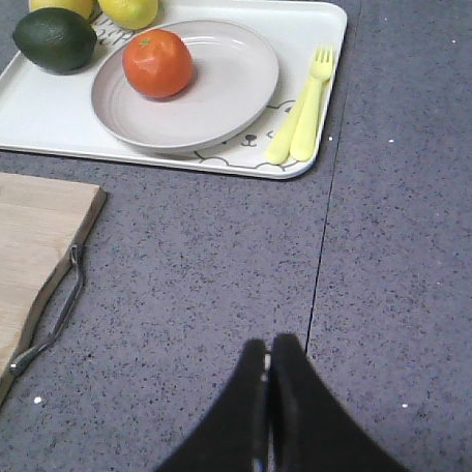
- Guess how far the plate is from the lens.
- 55.3cm
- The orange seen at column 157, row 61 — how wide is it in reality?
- 7.0cm
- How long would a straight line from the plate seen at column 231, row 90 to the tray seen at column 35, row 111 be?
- 21.7cm
